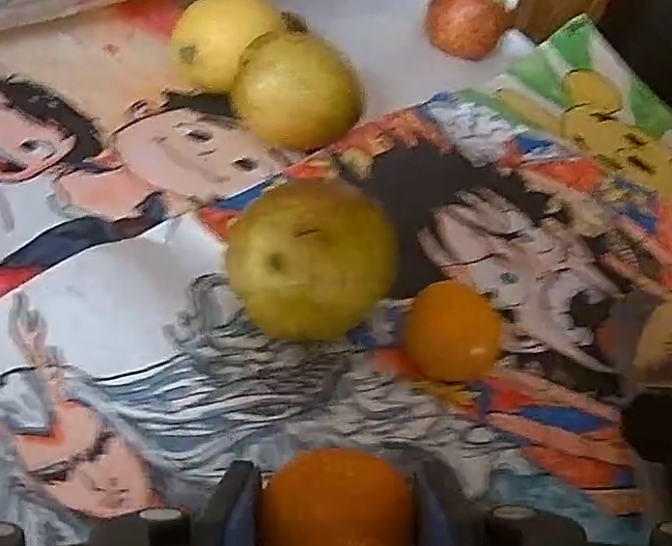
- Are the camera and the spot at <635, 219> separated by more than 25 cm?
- Yep.
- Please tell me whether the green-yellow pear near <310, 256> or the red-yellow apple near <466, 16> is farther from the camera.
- I'd go with the red-yellow apple.
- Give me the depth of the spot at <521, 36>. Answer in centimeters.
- The depth is 66.3 cm.
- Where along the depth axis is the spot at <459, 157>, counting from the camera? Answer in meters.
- That's 0.417 m.
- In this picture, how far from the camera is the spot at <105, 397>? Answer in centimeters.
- About 20.3 cm.
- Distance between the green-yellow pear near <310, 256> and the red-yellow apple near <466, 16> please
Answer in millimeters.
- It comes to 407 mm.
